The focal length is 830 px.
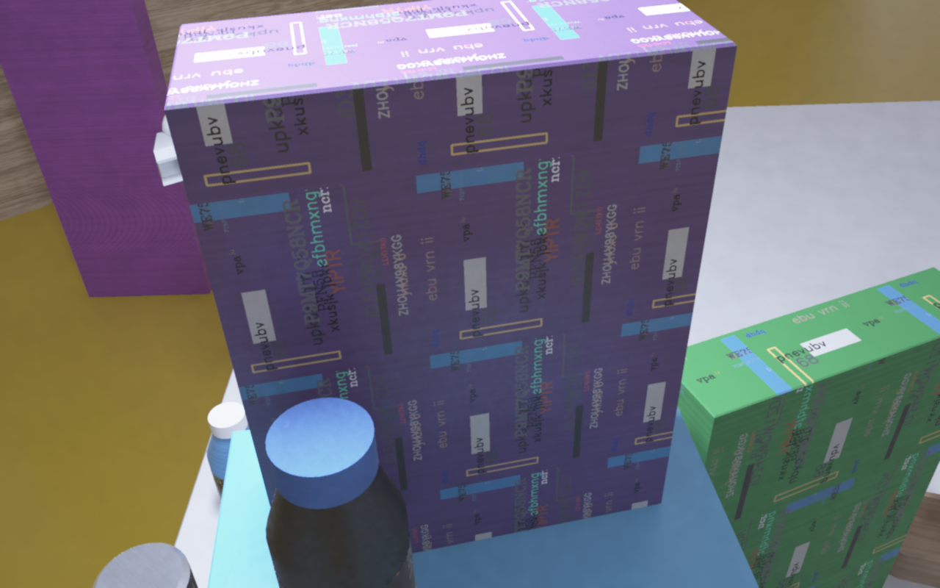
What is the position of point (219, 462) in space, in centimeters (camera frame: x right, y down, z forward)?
(-21.0, 14.1, 69.2)

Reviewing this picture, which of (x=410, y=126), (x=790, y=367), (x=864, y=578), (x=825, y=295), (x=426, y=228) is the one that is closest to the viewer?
(x=410, y=126)

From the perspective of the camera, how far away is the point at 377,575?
0.791ft

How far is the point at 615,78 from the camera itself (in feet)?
0.767

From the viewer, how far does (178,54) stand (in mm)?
242

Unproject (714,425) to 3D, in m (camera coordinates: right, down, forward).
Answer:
(0.132, 0.071, 0.448)

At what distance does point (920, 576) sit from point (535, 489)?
51.9 cm

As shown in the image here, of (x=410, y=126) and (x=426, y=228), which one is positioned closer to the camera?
(x=410, y=126)

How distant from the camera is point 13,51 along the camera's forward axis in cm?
169.8

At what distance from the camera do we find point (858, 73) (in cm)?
307.4

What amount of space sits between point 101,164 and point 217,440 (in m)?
1.379

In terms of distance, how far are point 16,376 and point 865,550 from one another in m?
1.791

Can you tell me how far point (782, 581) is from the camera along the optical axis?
1.944 ft

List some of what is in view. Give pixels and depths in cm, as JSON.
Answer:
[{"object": "box", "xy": [462, 237], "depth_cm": 25.4}]

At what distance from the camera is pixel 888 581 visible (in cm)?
69.3

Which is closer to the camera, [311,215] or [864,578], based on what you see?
[311,215]

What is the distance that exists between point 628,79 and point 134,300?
2028 mm

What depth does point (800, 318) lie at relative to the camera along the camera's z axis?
1.668ft
